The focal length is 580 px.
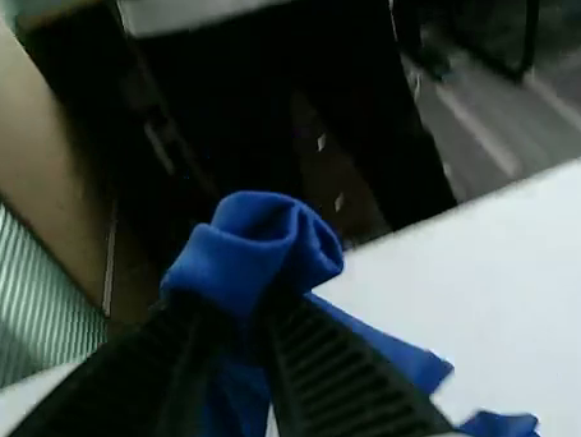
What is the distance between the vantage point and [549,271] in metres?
0.49

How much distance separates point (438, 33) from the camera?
212.5 cm

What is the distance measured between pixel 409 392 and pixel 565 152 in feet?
5.31

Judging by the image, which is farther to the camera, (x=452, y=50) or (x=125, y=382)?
(x=452, y=50)

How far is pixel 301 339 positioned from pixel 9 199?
1407mm

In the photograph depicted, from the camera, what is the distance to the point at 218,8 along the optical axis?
0.86 metres

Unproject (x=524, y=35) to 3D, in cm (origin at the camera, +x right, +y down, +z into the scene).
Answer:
(77.3, -60.7, 192.9)

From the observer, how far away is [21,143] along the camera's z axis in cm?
152.5

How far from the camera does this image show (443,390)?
449 millimetres

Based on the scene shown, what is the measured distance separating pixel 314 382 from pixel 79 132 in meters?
2.05

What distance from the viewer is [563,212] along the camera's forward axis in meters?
0.53

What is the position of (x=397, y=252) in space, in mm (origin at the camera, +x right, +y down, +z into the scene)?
(102, 32, 557)

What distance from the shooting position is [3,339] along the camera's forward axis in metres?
1.08

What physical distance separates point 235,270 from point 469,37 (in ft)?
6.92

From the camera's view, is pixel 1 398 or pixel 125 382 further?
pixel 1 398

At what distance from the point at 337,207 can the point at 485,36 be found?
0.93m

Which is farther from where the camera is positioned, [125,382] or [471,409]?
[471,409]

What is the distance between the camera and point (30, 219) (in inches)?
54.86

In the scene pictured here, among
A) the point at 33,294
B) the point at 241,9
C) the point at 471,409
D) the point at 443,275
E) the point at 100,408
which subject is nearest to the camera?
the point at 100,408

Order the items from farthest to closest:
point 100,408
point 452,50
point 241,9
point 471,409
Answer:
point 452,50
point 241,9
point 471,409
point 100,408

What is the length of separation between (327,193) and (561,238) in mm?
1023

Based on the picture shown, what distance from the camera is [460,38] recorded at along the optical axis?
205.0 centimetres

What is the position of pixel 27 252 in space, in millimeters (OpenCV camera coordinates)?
(-604, 78, 1311)
